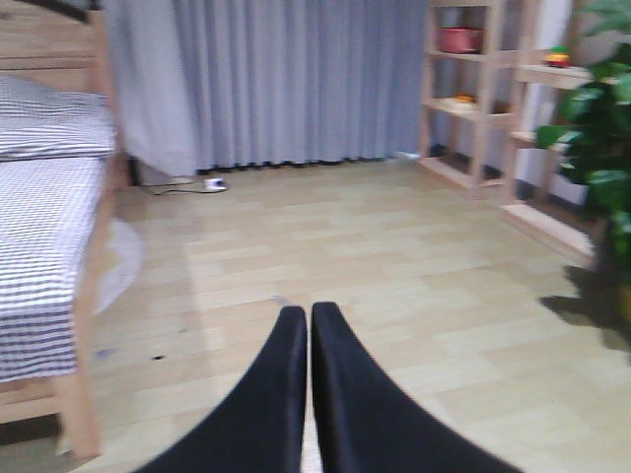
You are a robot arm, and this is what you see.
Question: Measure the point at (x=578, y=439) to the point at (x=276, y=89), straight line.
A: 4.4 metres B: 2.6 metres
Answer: B

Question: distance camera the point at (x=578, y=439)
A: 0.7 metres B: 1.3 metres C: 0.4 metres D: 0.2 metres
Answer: B

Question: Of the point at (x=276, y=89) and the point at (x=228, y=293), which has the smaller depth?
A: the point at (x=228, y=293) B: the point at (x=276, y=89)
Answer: A

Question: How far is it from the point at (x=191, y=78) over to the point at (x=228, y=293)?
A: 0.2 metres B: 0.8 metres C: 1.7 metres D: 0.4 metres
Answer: C

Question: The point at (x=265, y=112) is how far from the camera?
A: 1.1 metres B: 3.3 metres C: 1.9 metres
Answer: B

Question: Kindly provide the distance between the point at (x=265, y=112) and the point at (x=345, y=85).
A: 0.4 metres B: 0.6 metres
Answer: B

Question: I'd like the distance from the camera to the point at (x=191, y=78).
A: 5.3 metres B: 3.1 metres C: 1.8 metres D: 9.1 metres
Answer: B

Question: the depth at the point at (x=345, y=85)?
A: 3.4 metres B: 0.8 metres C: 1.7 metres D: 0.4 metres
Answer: A

